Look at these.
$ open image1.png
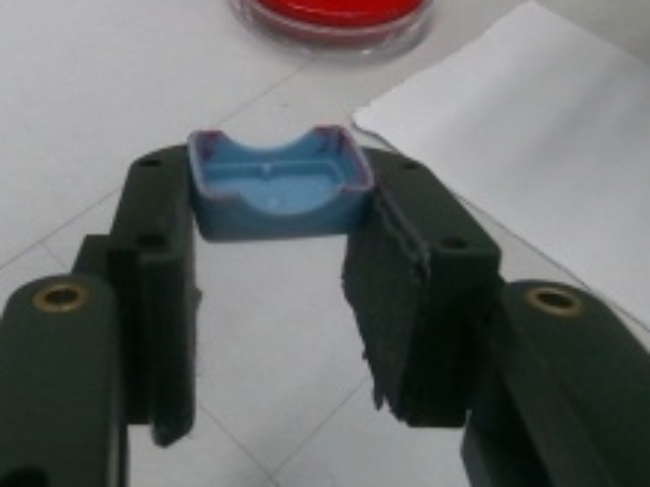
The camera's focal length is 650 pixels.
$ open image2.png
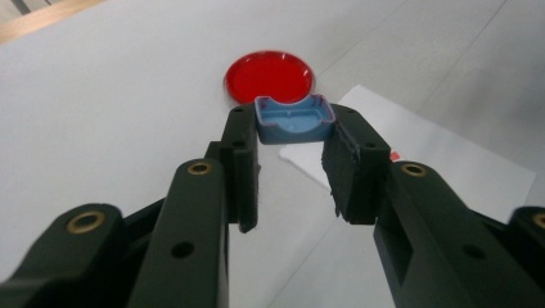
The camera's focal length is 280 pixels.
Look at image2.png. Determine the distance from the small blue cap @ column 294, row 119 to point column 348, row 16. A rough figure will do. They're about 0.30 m apart.
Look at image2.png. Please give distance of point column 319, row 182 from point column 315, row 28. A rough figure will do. roughly 0.20 m
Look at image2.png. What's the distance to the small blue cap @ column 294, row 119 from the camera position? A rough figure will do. Somewhere near 0.09 m.
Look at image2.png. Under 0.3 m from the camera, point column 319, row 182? Yes.
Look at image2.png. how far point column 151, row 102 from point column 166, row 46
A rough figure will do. It comes to 0.08 m.
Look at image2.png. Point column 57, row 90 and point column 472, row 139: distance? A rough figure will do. Approximately 0.36 m.
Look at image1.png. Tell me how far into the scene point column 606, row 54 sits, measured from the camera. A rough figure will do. Roughly 0.26 m.
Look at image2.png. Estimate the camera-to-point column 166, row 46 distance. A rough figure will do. The camera is 0.30 m from point column 166, row 46.
